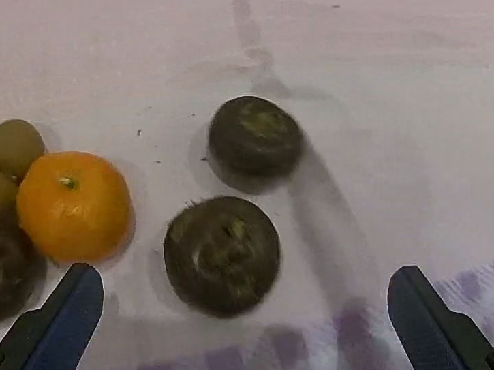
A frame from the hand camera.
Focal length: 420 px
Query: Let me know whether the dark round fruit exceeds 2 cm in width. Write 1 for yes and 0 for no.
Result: 1
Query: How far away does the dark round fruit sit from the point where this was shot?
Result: 13.7 cm
